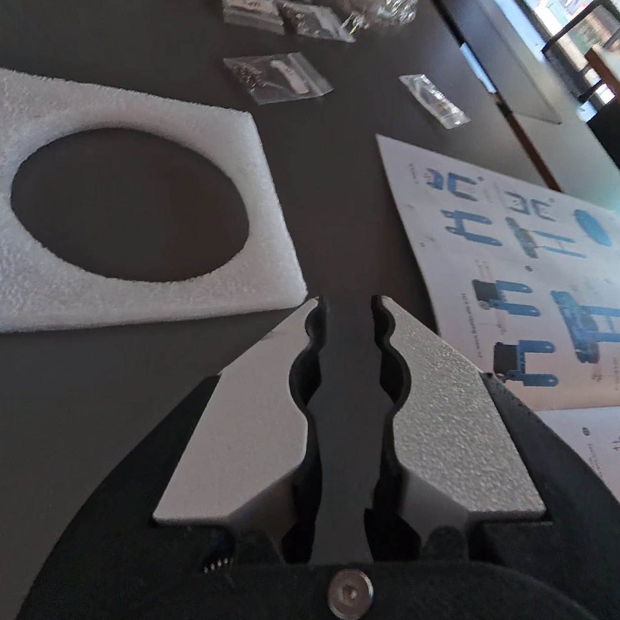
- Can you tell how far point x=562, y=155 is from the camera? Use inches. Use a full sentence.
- The distance from the camera to point x=562, y=155 is 15.1 inches.
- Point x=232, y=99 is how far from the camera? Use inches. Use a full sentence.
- The estimated depth of point x=232, y=99 from the camera is 9.5 inches.
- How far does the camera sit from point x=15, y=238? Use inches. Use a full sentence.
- In camera coordinates, point x=15, y=238 has a depth of 5.7 inches.
